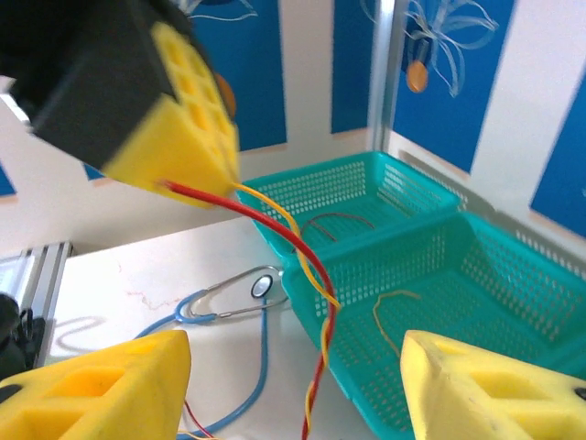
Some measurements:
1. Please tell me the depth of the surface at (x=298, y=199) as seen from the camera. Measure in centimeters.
That's 76.4cm.
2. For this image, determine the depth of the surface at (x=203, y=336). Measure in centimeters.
The surface at (x=203, y=336) sits about 53.7cm away.
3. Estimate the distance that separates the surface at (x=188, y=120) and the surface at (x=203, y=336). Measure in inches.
About 18.8in, straight-line.
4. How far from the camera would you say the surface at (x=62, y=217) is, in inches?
The camera is 28.2in from the surface at (x=62, y=217).
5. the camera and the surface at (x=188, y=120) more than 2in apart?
yes
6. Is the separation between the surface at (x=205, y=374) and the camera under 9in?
no
